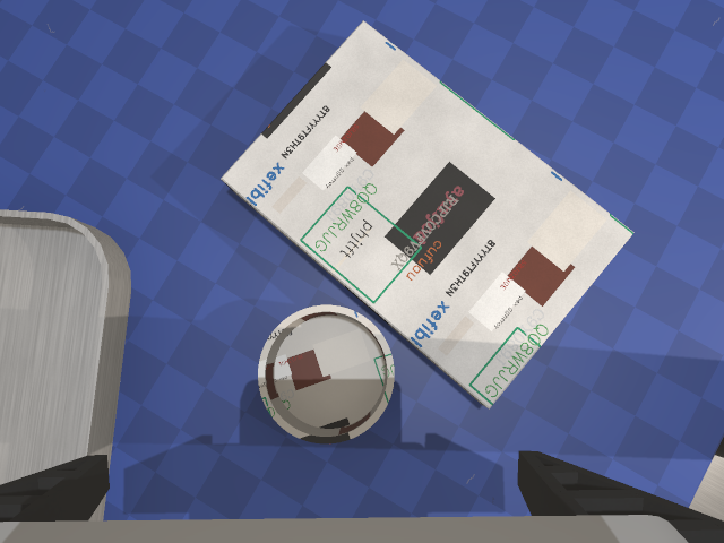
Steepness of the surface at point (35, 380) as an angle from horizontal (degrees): 0
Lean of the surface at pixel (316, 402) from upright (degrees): 90
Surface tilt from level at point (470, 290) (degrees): 0
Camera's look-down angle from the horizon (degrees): 82
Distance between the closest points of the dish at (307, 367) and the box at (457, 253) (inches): 0.2
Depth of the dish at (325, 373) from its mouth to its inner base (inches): 0.7
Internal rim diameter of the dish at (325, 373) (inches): 2.3
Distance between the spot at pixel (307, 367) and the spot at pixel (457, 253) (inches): 3.8
